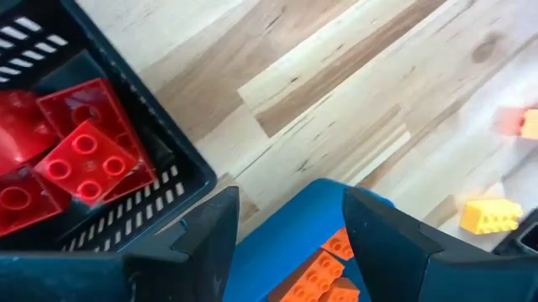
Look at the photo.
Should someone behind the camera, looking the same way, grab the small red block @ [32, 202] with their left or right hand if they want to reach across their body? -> right
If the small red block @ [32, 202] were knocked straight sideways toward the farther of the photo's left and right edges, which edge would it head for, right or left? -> right
